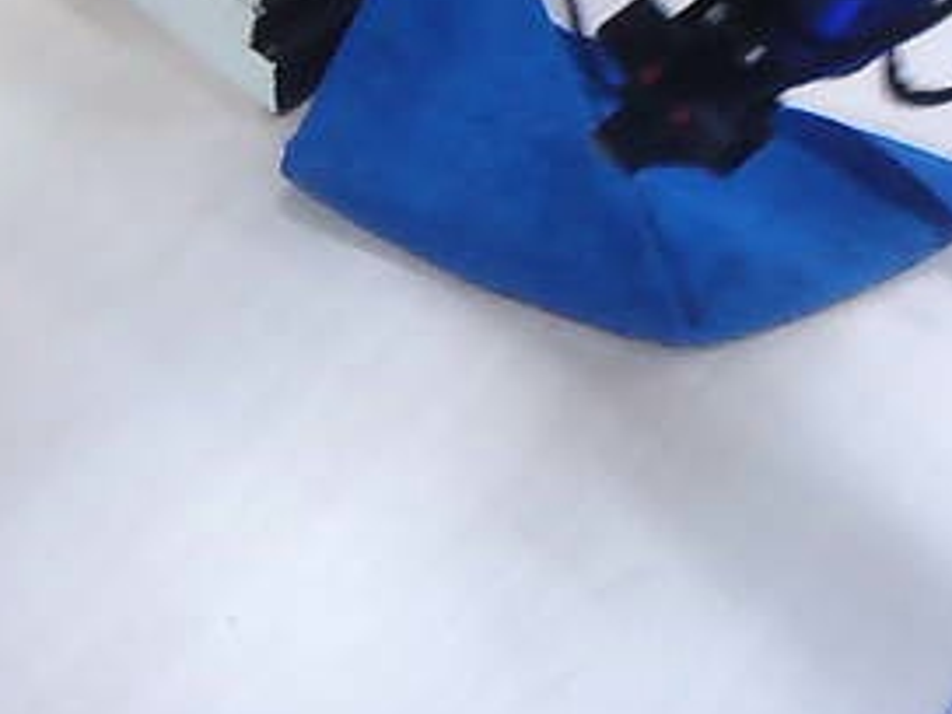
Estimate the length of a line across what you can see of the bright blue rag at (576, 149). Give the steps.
Real size ≈ 22.0 cm
Edge pixels: (347, 35), (858, 289)
Apparent size = √((858 - 347)² + (289 - 35)²) = 571 px
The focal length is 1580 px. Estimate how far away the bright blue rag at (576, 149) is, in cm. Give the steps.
Distance = focal length · real size / apparent size = 1580 · 22.0 / 571 = 60.9 cm
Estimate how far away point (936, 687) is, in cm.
51.4
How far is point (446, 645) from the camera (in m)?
0.501
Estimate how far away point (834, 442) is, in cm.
56.9
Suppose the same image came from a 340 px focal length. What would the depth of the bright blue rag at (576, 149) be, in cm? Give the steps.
Distance = focal length · real size / apparent size = 340 · 22.0 / 571 = 13.1 cm
